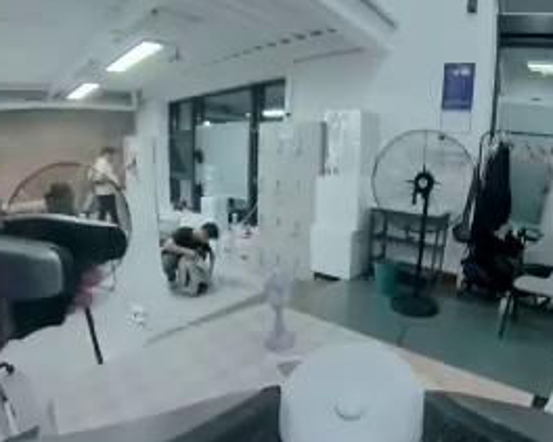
Is the camera more than 0.4 m away from the spot at <78, 378>?
A. Yes
B. No
=> A
Is the camera more than 13 m away from the spot at <141, 153>?
A. Yes
B. No
=> B
Is the camera more than 1 m away from the spot at <332, 97>?
A. Yes
B. No
=> A
